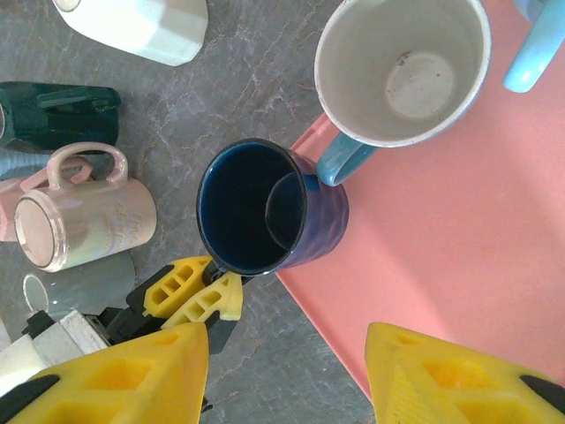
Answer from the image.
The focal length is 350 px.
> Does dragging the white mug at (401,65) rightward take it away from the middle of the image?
yes
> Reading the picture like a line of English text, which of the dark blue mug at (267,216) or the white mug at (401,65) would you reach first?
the dark blue mug
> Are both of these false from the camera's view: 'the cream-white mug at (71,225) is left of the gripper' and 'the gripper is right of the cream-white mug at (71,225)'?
no
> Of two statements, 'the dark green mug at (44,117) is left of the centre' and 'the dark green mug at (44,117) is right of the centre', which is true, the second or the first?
the first
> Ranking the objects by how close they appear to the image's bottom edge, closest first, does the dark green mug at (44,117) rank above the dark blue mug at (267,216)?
no
